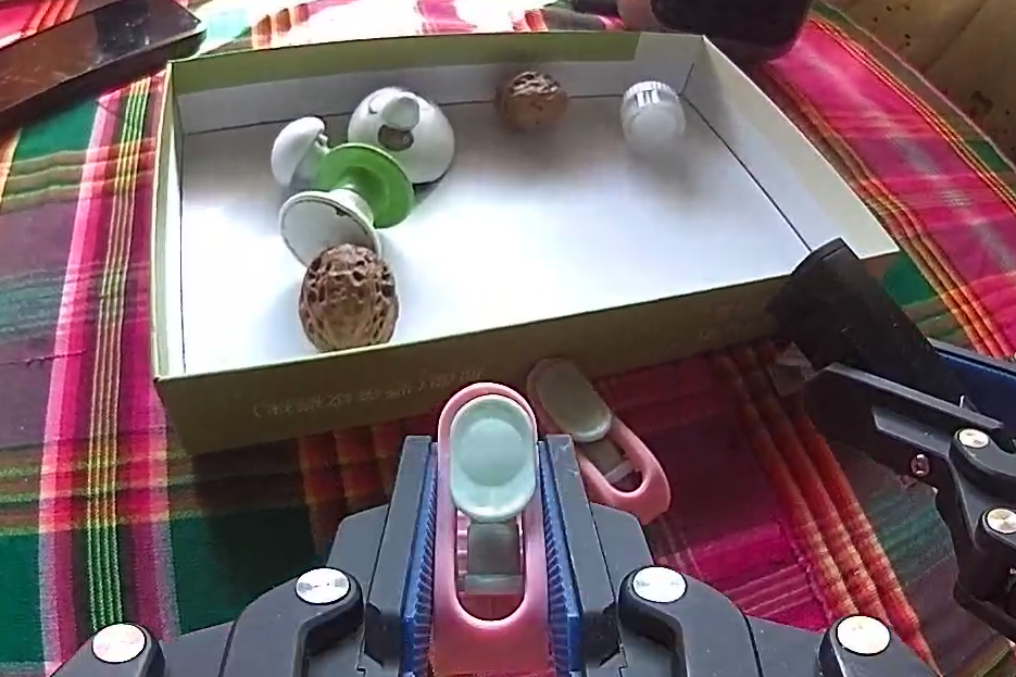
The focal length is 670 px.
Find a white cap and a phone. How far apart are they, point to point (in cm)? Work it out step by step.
White cap: at (649, 113), depth ≈ 26.2 cm
Phone: at (49, 69), depth ≈ 25.4 cm
Offset in the image plane ≈ 27.3 cm
Depth offset = 26.2 - 25.4 = 0.8 cm
Distance = √(offset in the image plane² + depth offset²) = √(27.3² + 0.8²) = 27.3 cm
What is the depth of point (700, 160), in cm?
28.1
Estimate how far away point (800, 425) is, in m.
0.197
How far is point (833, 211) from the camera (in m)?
0.237
